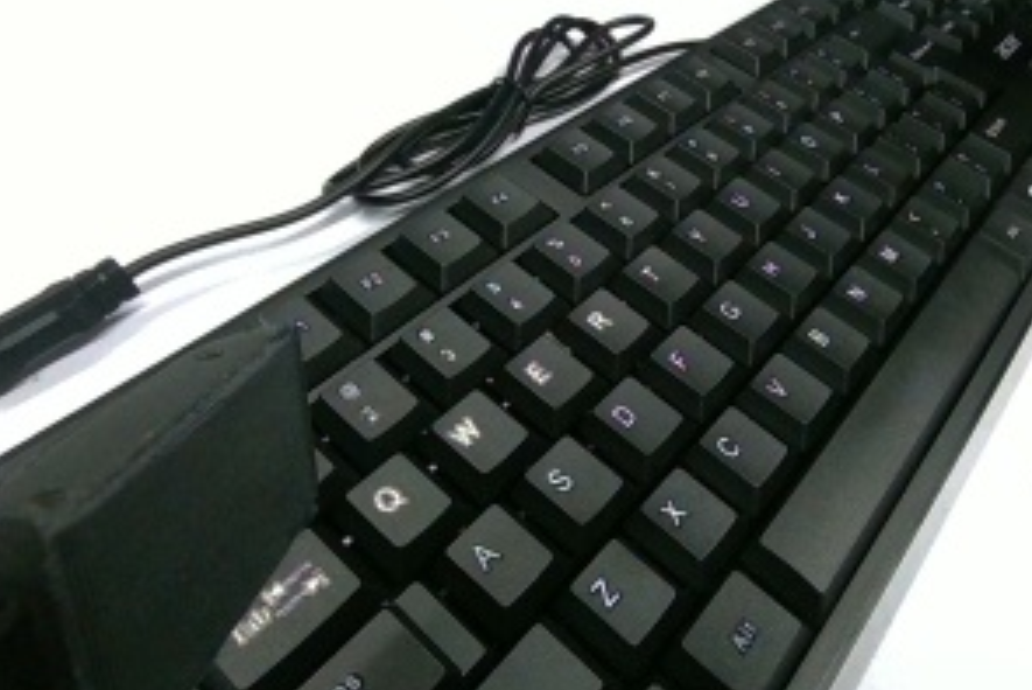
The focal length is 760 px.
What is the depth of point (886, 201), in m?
0.210
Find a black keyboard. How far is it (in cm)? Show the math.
Position in the image: (659, 348)
Opposite edges: (407, 215), (930, 500)
Size in the image = sqrt((930 - 407)**2 + (500 - 215)**2) = 596 px
Physical size ~ 12.9 cm
Distance = focal length * physical size / size in the image = 760 * 12.9 / 596 = 16.4 cm
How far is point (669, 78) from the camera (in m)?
0.230
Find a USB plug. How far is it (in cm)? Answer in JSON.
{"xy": [8, 345], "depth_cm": 15.1}
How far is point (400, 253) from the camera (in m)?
0.170
